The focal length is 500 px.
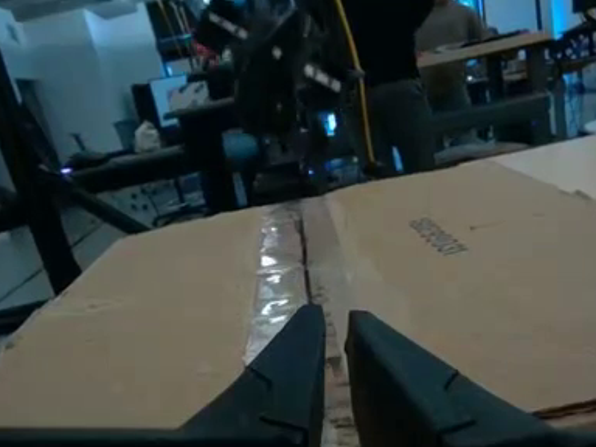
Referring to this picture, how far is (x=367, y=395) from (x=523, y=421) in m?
0.031

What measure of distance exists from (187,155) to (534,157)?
0.819 metres

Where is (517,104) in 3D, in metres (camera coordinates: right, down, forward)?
(1.232, -0.665, 2.882)

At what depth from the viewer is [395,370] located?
0.075 m

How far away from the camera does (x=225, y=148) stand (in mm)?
1088

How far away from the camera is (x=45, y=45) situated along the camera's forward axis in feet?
16.370

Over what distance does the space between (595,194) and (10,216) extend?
930 mm

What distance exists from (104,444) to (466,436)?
41 mm

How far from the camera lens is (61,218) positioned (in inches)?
29.21

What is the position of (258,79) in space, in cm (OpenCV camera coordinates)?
(-4.8, -17.0, 60.7)

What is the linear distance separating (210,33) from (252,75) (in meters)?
0.066

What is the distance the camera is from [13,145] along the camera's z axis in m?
0.698

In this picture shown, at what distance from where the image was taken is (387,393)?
77 millimetres

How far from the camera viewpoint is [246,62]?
60.2 cm

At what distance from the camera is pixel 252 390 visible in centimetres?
6.8

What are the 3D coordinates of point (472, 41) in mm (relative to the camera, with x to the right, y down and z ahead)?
(1002, -1047, 2959)

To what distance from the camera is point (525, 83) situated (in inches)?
116.97
